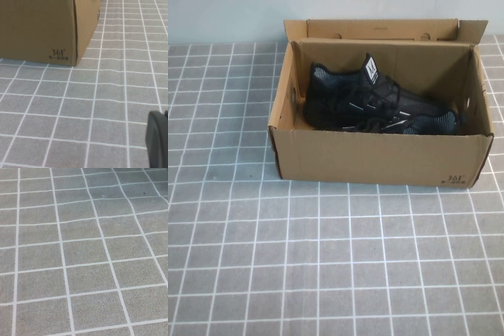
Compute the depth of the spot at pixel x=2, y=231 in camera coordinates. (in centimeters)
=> Around 34.4cm.
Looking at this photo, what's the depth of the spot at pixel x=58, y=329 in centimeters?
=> Around 24.3cm.
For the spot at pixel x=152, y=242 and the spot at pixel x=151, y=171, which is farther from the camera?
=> The spot at pixel x=151, y=171.
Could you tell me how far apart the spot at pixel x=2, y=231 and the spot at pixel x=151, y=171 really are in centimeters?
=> Around 24.7cm.
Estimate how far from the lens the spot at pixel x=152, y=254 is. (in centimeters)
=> Around 31.1cm.
